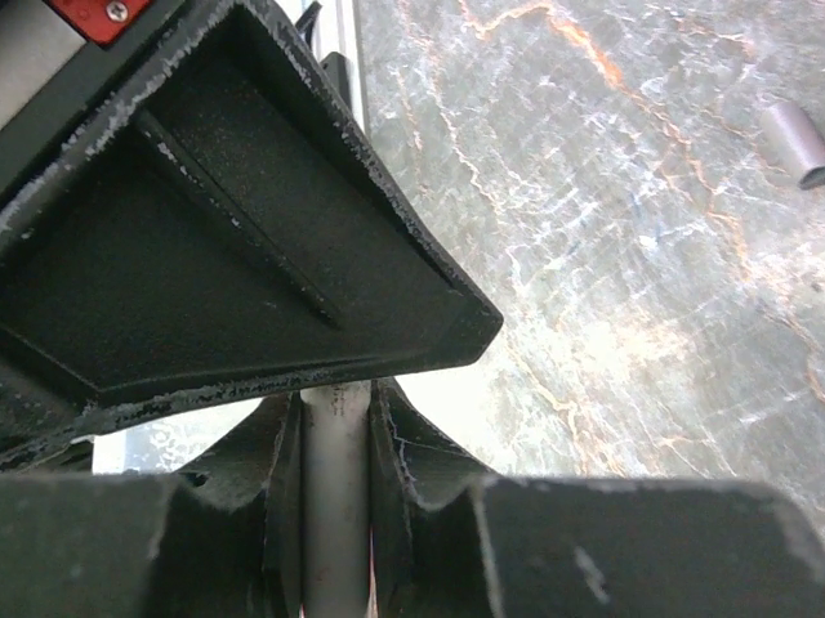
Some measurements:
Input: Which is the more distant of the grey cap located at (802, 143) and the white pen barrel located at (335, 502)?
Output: the grey cap
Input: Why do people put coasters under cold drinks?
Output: Coasters keep condensation from leaving wet rings or marks on the table.
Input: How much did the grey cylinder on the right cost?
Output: Can't tell from the photo
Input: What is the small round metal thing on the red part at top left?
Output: A screw
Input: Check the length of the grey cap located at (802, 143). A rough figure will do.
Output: 0.03m
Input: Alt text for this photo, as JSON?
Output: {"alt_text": "A black gripper above a grey marbled surface with orange veins, with a pale rod between its fingers and a small grey cylinder off to the right"}
